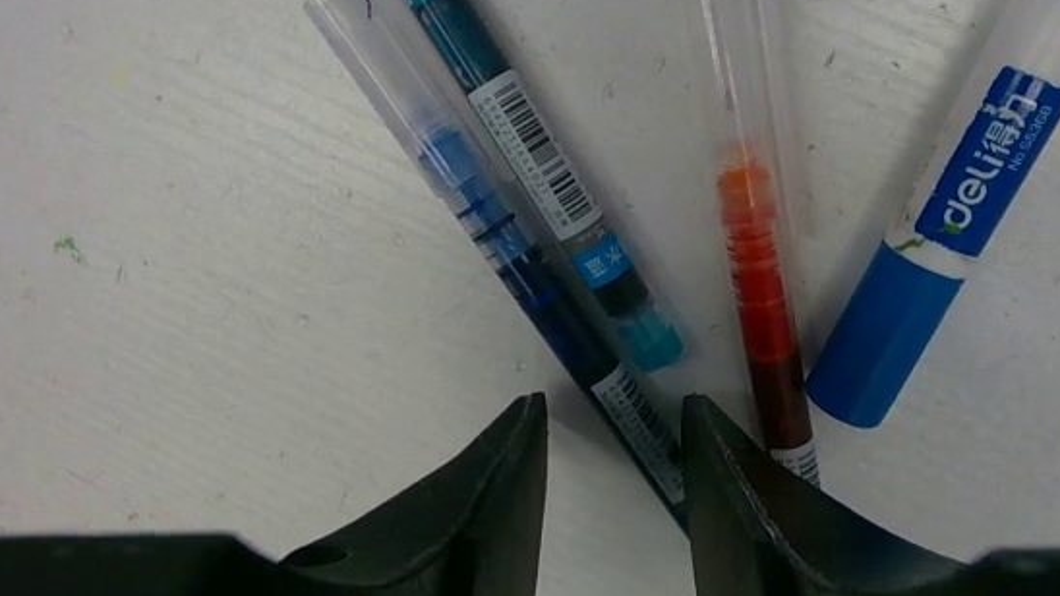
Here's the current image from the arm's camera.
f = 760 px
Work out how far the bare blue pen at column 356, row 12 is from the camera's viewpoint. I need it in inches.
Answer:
about 5 inches
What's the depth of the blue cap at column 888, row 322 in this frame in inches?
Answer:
about 5 inches
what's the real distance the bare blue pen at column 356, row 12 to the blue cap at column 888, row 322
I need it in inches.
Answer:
about 4 inches
